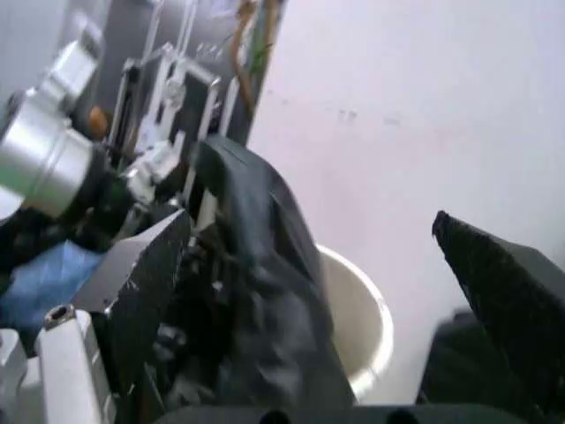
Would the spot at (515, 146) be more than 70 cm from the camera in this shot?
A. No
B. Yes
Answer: A
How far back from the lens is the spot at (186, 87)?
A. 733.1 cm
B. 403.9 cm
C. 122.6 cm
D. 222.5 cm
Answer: C
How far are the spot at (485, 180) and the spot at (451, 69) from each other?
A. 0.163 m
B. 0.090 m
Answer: A
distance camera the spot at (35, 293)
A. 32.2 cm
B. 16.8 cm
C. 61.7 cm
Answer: C
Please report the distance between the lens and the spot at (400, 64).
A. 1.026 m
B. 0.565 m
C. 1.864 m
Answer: B
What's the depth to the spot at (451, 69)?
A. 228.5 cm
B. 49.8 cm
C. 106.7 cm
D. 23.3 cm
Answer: B
